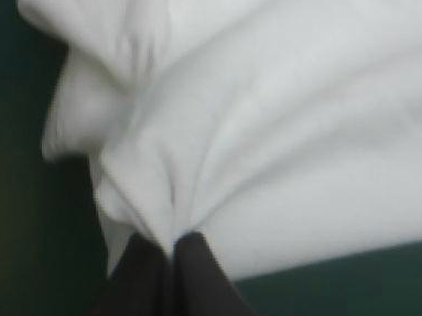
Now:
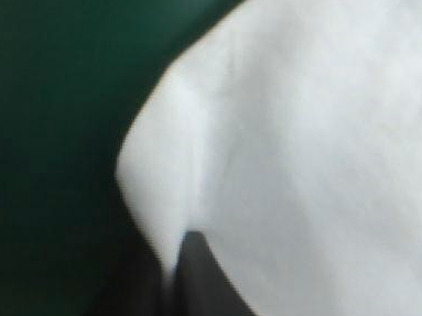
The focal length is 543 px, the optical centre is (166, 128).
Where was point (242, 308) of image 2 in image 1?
on the gripper
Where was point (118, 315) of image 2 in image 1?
on the gripper
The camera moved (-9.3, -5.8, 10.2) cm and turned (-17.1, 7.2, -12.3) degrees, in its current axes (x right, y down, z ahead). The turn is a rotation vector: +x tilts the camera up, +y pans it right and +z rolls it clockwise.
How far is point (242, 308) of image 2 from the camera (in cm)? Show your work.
In image 1: it moves with the camera, so can't triangulate
Depth ≈ 8.6 cm
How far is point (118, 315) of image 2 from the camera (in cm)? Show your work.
In image 1: it moves with the camera, so can't triangulate
Depth ≈ 8.3 cm
